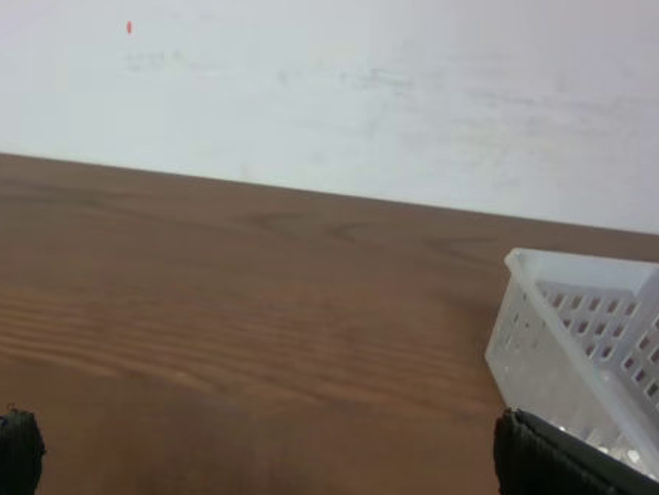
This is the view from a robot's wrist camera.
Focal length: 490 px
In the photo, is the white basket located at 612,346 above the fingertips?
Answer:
Yes.
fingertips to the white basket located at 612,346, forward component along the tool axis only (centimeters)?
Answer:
22.8 cm in the pointing direction.
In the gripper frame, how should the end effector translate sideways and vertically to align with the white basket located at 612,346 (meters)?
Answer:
Go 0.263 m right and 0.141 m down.
